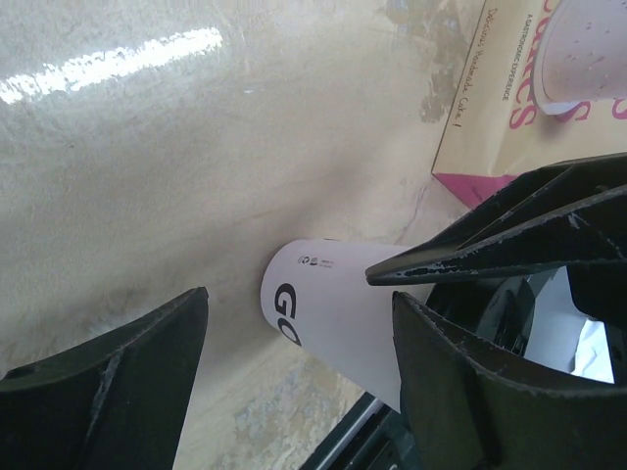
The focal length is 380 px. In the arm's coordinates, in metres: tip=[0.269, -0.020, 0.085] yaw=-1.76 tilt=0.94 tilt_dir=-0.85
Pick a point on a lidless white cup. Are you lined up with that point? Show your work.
Lidless white cup: pixel (580, 66)
Going straight down, the gripper lands at: (209, 265)
Error right in the image ≈ 0.245 m
Error up in the image ≈ 0.130 m
Image right, in the arm's axes = (cos(yaw), sin(yaw)) = (cos(-1.76), sin(-1.76)) = (-0.188, -0.982)
Image up, in the arm's axes = (-sin(yaw), cos(yaw)) = (0.982, -0.188)
Move = error right · image right + error up · image up = 0.245 · (-0.188, -0.982) + 0.130 · (0.982, -0.188) = (0.082, -0.265) m
New position = tip + move = (0.269, -0.020) + (0.082, -0.265) = (0.351, -0.285) m
Length of the move = √(0.082² + (-0.265)²) = 0.277 m
Lined up (within 0.02 m)? 0.277 ≥ 0.02, so no
